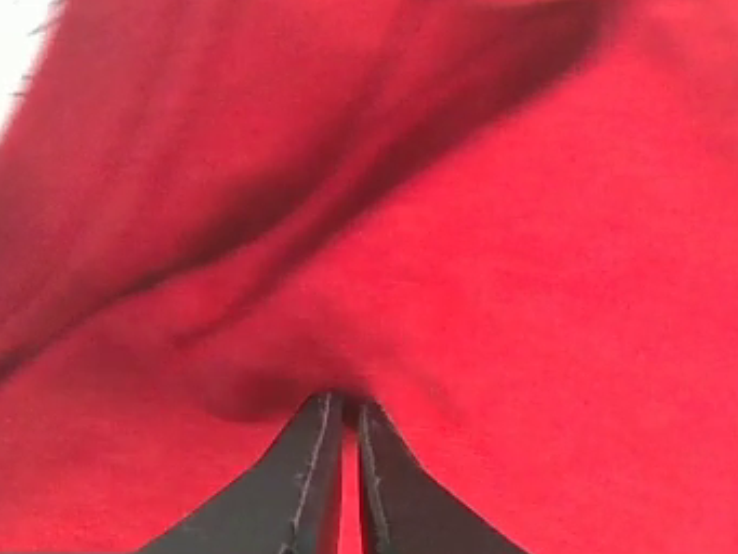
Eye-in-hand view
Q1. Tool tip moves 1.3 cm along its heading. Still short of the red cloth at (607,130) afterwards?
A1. Yes

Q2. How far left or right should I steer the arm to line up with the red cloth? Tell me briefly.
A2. Looks like 4.4 cm right.

